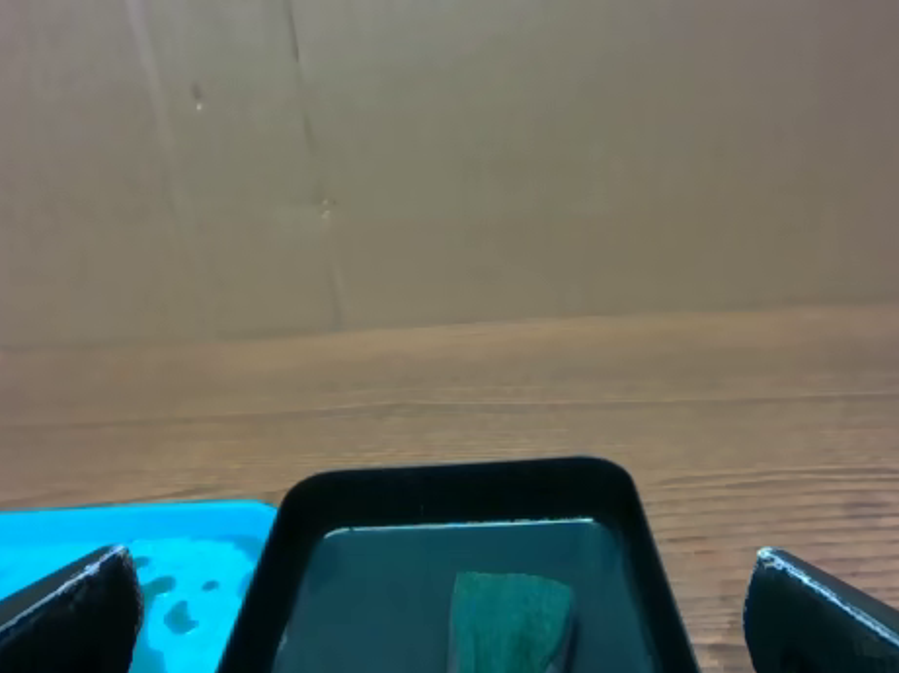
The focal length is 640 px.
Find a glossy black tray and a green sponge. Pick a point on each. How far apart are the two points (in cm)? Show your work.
Glossy black tray: pixel (387, 529), depth ≈ 36.9 cm
Green sponge: pixel (511, 615), depth ≈ 28.7 cm
Difference in the image plane ≈ 6.5 cm
Depth difference = 36.9 - 28.7 = 8.2 cm
Straight-line distance = √(difference in the image plane² + depth difference²) = √(6.5² + 8.2²) = 10.5 cm
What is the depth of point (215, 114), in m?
0.578
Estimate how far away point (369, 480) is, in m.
0.358
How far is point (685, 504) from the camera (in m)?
0.371
